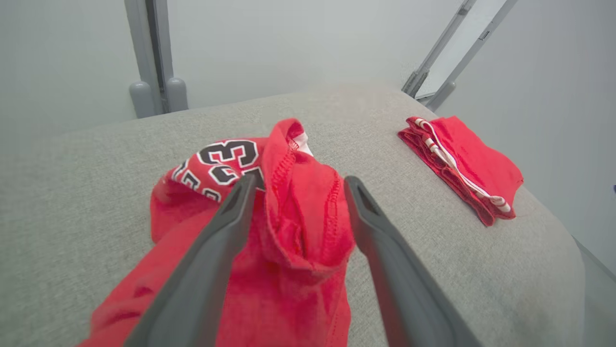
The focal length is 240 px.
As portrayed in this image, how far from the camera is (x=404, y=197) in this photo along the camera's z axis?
0.859 ft

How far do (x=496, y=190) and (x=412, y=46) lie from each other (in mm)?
780

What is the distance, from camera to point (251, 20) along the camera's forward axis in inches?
20.10

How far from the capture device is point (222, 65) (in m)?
0.547

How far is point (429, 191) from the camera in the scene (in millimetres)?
280

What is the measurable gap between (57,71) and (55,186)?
1.128 ft

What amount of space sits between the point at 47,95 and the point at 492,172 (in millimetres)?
726

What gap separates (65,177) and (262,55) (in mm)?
492

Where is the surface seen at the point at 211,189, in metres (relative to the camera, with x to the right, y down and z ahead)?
(-0.048, 0.013, 0.119)

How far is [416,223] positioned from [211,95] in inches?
21.42

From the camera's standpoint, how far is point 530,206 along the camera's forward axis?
1.089 feet

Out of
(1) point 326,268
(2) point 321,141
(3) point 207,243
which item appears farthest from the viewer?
(2) point 321,141

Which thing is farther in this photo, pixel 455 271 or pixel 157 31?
pixel 157 31

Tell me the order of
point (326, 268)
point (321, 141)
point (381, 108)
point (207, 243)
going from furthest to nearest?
1. point (381, 108)
2. point (321, 141)
3. point (326, 268)
4. point (207, 243)

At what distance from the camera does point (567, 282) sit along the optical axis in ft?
0.858

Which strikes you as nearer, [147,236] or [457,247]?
[147,236]

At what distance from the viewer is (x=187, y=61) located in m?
0.498

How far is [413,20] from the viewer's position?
79.6 cm

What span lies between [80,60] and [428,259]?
593mm

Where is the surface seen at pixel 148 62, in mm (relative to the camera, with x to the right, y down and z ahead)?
(-310, -197, 455)

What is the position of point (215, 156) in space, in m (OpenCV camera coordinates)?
(-0.050, -0.004, 0.129)

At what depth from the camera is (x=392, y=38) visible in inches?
31.80

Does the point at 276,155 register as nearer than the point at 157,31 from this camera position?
Yes
